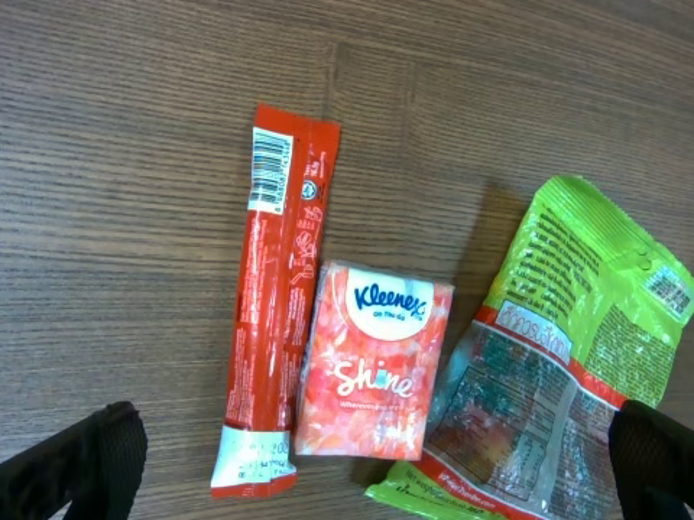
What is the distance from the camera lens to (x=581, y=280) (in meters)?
0.220

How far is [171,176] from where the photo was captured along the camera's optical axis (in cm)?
18.2

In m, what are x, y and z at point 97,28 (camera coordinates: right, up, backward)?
(-0.088, 0.082, -0.171)

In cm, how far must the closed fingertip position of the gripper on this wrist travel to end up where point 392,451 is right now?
10.2

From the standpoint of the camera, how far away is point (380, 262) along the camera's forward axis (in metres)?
0.209

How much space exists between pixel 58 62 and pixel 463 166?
0.539 feet

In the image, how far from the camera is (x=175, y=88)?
0.180 meters

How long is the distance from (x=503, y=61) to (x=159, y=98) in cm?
15.5

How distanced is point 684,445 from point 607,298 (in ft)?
0.608

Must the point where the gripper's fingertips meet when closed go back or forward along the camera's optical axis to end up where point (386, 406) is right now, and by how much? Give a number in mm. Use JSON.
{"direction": "forward", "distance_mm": 88}

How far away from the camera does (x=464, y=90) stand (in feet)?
0.708

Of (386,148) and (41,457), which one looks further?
(386,148)

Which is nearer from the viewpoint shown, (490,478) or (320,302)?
(320,302)

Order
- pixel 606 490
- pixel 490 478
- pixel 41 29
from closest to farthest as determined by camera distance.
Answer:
pixel 41 29 < pixel 490 478 < pixel 606 490

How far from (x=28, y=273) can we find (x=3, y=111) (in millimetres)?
55

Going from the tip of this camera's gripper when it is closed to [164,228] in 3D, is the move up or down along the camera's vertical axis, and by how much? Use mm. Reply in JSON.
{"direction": "up", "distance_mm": 46}

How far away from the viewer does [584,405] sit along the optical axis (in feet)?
0.769

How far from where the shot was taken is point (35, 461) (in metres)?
0.072

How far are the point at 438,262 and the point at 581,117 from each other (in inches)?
4.41

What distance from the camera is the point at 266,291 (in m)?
0.184

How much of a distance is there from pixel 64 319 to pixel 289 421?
0.090m

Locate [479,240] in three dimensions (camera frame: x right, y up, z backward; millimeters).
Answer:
(64, 9, -224)

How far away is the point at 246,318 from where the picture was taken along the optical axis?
184 millimetres

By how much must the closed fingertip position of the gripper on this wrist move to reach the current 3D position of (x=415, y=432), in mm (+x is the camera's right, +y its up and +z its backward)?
(22, -36, -94)

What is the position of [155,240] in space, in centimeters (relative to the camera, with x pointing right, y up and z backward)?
(-7.2, 0.7, -18.2)

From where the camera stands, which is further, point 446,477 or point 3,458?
point 446,477

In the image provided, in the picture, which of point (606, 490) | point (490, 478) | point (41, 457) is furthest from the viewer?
point (606, 490)
